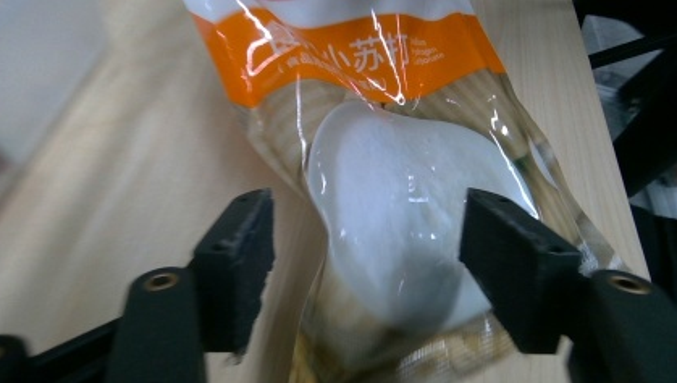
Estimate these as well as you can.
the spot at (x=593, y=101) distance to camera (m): 0.21
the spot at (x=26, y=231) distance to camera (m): 0.12
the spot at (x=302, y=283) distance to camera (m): 0.13
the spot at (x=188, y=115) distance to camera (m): 0.16
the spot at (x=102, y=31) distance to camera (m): 0.16
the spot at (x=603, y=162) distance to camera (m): 0.19
